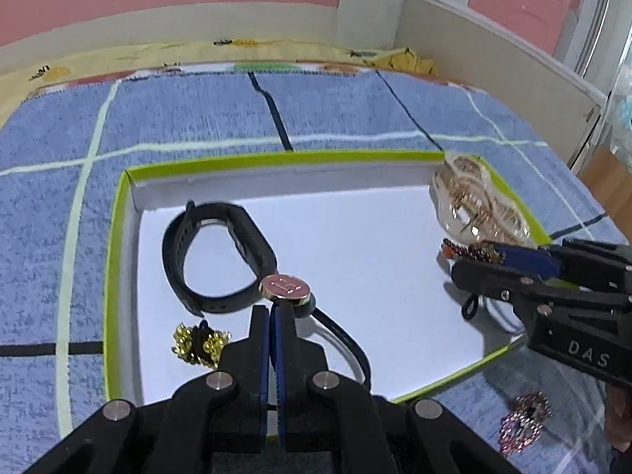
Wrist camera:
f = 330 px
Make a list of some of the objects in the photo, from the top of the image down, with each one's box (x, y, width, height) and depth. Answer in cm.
white shallow box: [105, 150, 414, 255]; 20.7 cm
black fitness band: [162, 202, 115, 115]; 17.0 cm
black hair tie: [260, 274, 112, 117]; 12.8 cm
gold beaded hair tie: [172, 319, 59, 50]; 13.3 cm

